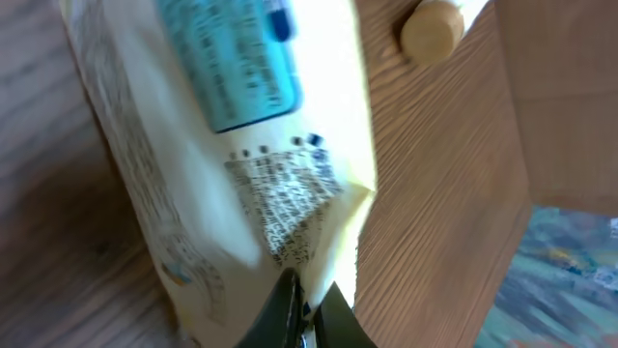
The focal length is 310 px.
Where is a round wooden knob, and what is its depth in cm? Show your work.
Location: (432, 27)
Opposite edges: (410, 15), (455, 50)
Size in the image = √((455 − 410)² + (50 − 15)²) = 57 px
Physical size ≈ 4.9 cm
Distance from the camera = focal length × physical size / size in the image = 310 × 4.9 / 57 = 26.6 cm
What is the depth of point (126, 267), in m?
0.16
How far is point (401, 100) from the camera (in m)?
0.30
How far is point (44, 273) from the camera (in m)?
0.14
